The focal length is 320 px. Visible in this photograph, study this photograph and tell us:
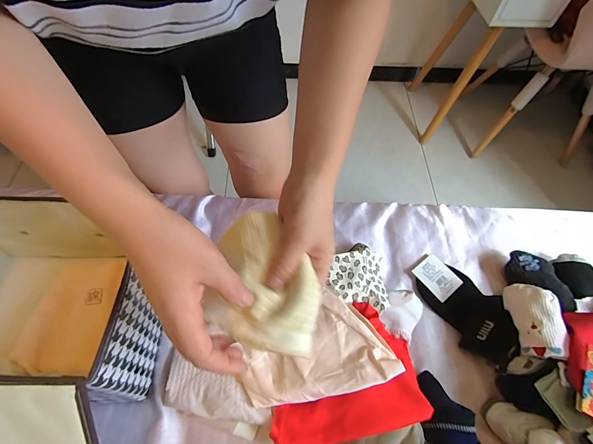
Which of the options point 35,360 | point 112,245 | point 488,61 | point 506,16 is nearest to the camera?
point 35,360

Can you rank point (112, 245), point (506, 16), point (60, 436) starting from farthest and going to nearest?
point (506, 16) > point (112, 245) > point (60, 436)

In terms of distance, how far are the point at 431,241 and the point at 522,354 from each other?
0.641 ft

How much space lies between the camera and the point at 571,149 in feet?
4.070

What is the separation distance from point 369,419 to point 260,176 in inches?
16.95

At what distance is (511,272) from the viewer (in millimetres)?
478

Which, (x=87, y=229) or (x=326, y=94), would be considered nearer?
(x=326, y=94)

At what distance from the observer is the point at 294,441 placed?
0.349 m

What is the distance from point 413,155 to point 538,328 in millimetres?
1040

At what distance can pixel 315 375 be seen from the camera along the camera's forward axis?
0.373 metres

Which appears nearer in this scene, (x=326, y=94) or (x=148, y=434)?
(x=326, y=94)

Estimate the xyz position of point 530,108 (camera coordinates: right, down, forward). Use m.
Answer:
(0.995, -0.482, 1.382)

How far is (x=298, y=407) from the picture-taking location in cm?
37.3

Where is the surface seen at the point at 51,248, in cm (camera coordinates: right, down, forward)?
(-34.9, 3.7, 44.8)

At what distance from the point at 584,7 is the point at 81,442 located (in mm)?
1392

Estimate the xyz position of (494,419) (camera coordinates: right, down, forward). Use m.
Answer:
(0.241, 0.241, 0.391)

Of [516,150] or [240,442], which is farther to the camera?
[516,150]

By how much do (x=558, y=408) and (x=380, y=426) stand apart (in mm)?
199

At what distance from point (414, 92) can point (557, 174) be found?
0.668 m

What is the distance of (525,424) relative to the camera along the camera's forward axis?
0.370 meters

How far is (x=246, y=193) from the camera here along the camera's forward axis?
669mm

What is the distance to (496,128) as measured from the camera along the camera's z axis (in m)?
1.221

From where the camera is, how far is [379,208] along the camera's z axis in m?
0.568
